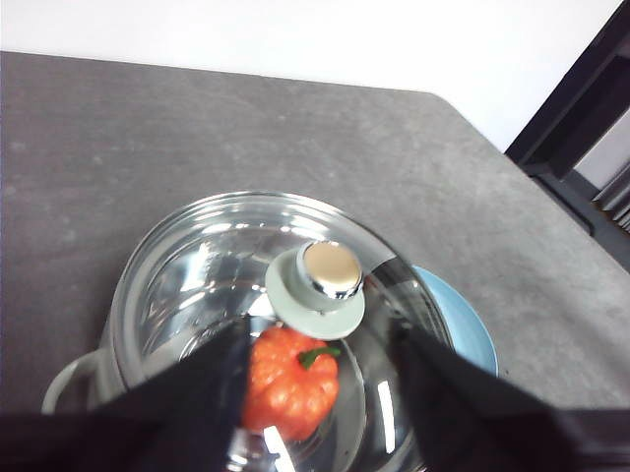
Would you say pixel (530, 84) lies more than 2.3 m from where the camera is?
nope
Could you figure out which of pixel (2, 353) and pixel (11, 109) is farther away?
pixel (11, 109)
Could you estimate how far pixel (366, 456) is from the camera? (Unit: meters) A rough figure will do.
~0.34 m
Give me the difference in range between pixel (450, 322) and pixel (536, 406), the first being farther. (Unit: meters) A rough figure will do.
~0.50 m
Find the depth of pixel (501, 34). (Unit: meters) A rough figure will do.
~1.13 m
